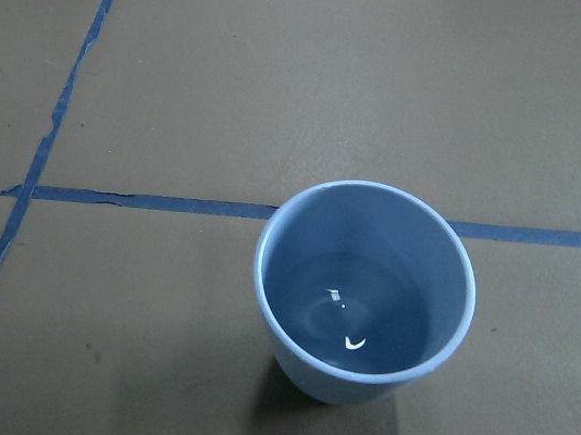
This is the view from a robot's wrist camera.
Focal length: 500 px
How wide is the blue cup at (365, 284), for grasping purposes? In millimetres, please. about 77 mm
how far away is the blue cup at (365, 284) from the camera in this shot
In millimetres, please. about 251 mm
